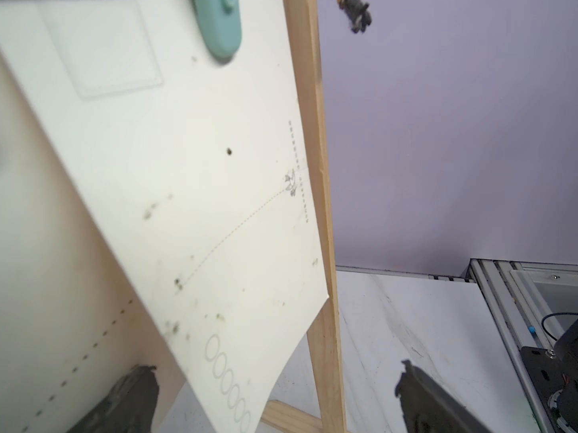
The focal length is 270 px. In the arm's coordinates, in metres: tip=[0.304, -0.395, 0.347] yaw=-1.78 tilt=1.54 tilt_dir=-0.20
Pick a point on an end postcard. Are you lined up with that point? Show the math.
End postcard: pixel (196, 201)
Where the gripper would land if it went straight down: below the image
Offset right in the image: about -0.023 m
Offset up in the image: about 0.026 m
Image right, in the arm's axes = (cos(yaw), sin(yaw)) = (cos(-1.78), sin(-1.78)) = (-0.208, -0.978)
Image up, in the arm's axes = (-sin(yaw), cos(yaw)) = (0.978, -0.208)
Move = offset right * image right + offset up * image up = -0.023 * (-0.208, -0.978) + 0.026 * (0.978, -0.208) = (0.030, 0.017) m
New position = tip + move = (0.304, -0.395) + (0.030, 0.017) = (0.334, -0.378) m
Distance to move = sqrt(0.030^2 + 0.017^2) = 0.034 m
Lined up (within 0.02 m)? 0.034 >= 0.02, so no
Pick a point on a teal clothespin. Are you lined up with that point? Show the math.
Teal clothespin: pixel (217, 28)
Where the gripper would land if it went straight down: below the image
Offset right in the image: about -0.007 m
Offset up in the image: about 0.041 m
Image right, in the arm's axes = (cos(yaw), sin(yaw)) = (cos(-1.78), sin(-1.78)) = (-0.208, -0.978)
Image up, in the arm's axes = (-sin(yaw), cos(yaw)) = (0.978, -0.208)
Move = offset right * image right + offset up * image up = -0.007 * (-0.208, -0.978) + 0.041 * (0.978, -0.208) = (0.042, -0.002) m
New position = tip + move = (0.304, -0.395) + (0.042, -0.002) = (0.346, -0.397) m
Distance to move = sqrt(0.042^2 + (-0.002)^2) = 0.042 m
Lined up (within 0.02 m)? 0.042 >= 0.02, so no
